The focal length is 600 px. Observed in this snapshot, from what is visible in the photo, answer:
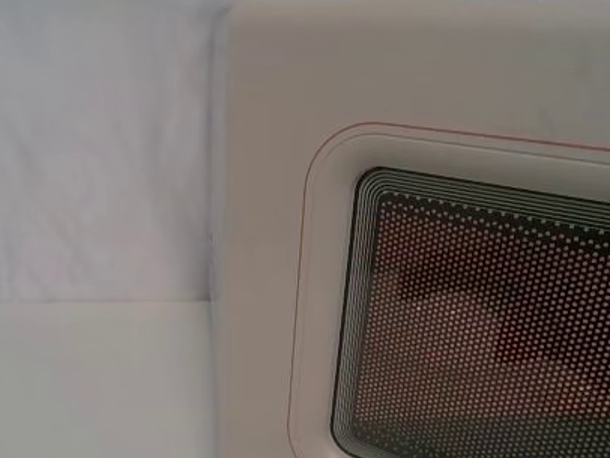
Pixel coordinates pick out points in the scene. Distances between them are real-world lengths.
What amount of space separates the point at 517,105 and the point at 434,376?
0.101 m

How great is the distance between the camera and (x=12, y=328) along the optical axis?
48.2 cm

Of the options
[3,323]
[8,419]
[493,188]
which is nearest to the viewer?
[493,188]

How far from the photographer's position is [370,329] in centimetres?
23.4

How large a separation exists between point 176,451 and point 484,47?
0.278 metres

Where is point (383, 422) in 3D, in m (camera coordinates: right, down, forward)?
(0.032, 0.079, 0.240)

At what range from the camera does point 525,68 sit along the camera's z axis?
17.7cm

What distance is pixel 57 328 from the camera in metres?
0.489

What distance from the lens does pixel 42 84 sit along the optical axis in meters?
0.481

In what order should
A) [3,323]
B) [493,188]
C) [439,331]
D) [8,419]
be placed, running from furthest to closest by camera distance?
[3,323]
[8,419]
[439,331]
[493,188]

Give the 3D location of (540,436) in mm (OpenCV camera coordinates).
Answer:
(81, 72, 209)

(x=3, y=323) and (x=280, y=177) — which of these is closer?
(x=280, y=177)

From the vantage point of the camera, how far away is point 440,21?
0.616ft

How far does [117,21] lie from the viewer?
0.477 metres

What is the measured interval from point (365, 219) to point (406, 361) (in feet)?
0.185

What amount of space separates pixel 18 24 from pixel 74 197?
146mm

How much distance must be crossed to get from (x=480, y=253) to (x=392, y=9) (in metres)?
0.083

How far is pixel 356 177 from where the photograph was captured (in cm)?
22.1

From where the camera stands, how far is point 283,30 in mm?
221

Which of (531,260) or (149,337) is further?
(149,337)

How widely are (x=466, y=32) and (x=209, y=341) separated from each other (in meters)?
0.361

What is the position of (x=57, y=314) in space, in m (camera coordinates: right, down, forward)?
(-0.221, 0.076, 0.512)

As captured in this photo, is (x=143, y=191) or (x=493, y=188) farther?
(x=143, y=191)
